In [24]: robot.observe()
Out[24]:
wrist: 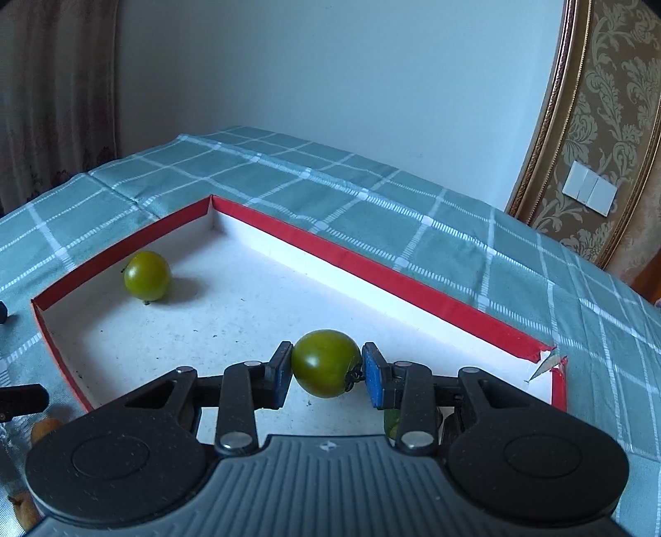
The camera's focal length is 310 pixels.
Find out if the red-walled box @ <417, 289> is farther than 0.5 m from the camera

No

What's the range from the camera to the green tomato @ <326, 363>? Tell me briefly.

It's roughly 0.123 m from the lens.

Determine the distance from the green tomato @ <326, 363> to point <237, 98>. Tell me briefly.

Just about 0.819 m.

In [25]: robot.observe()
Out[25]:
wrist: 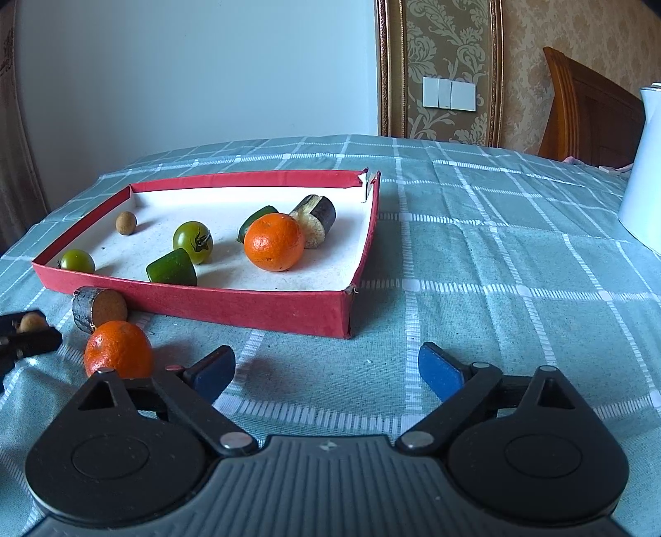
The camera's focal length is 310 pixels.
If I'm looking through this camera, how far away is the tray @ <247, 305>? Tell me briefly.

That's 0.163 m.

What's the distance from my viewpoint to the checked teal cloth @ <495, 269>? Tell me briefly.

The checked teal cloth @ <495, 269> sits about 0.217 m away.

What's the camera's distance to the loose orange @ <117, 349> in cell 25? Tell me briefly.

Maybe 0.127 m.

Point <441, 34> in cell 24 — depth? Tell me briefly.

About 0.510 m.

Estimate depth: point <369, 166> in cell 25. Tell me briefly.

Somewhere near 0.428 m.

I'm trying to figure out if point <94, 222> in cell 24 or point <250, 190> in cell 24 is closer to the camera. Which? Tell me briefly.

Point <94, 222> in cell 24 is closer to the camera.

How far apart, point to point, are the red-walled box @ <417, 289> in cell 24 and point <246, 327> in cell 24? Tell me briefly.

Somewhere around 0.119 m.

